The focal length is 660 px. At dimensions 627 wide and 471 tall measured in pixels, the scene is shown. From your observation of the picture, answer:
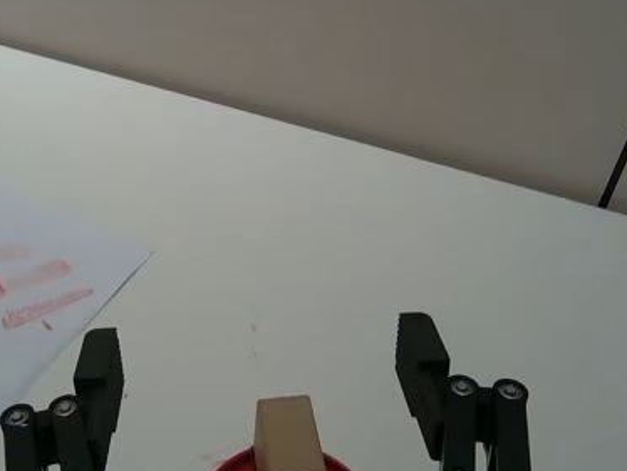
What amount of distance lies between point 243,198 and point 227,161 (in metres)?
0.04

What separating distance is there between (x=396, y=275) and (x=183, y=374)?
12.1 cm

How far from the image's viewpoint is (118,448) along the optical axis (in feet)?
0.83

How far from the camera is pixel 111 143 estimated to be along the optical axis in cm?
40.1

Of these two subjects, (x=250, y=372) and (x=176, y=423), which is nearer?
(x=176, y=423)

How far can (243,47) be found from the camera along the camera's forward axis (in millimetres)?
435

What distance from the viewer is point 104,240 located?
1.102 feet

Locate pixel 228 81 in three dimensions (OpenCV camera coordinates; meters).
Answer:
(-0.059, -0.108, 0.452)

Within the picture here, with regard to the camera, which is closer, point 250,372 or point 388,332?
point 250,372

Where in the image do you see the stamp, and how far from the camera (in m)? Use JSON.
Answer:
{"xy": [289, 431], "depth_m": 0.214}

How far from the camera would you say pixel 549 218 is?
0.39m

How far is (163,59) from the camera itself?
458 mm

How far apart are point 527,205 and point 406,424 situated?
0.17 metres

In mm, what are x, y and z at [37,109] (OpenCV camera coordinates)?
(-184, -84, 420)

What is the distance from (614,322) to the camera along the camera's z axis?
1.108ft

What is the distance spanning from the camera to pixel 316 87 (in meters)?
0.44

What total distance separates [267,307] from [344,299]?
0.04m

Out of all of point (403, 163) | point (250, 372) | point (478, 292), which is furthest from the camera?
point (403, 163)
